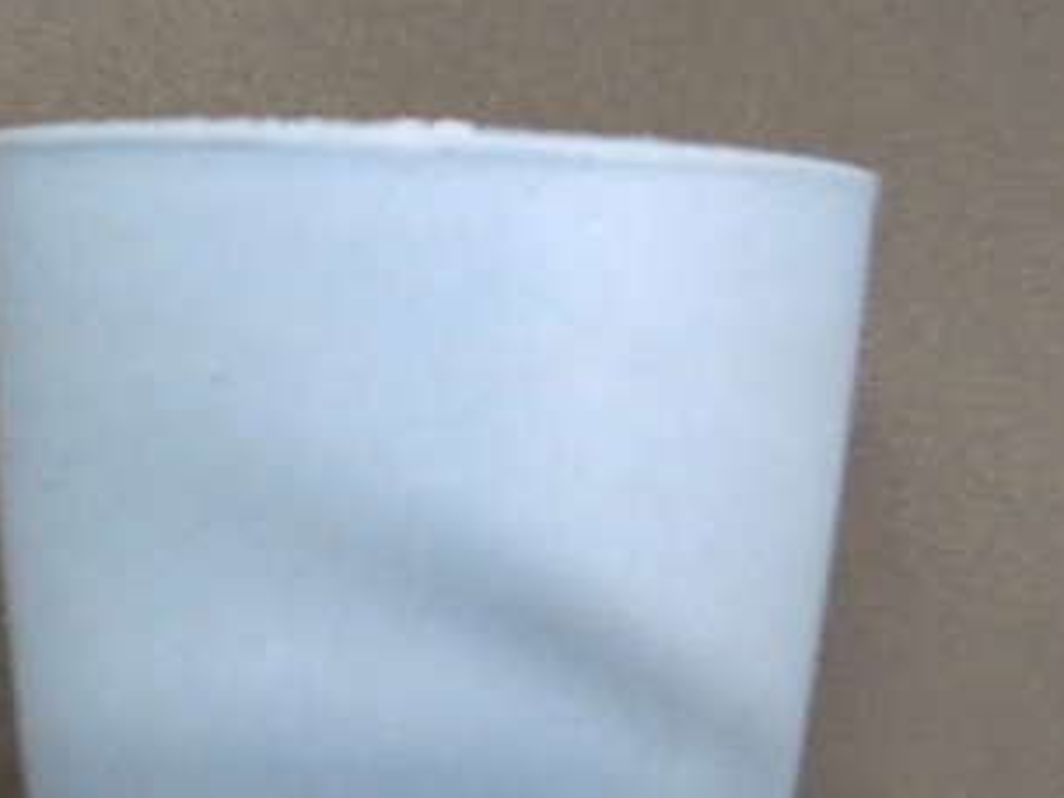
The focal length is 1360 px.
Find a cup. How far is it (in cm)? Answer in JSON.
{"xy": [425, 442], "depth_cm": 9.0}
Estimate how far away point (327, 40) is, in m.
0.166
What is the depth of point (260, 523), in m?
0.092
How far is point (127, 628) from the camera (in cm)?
9.7
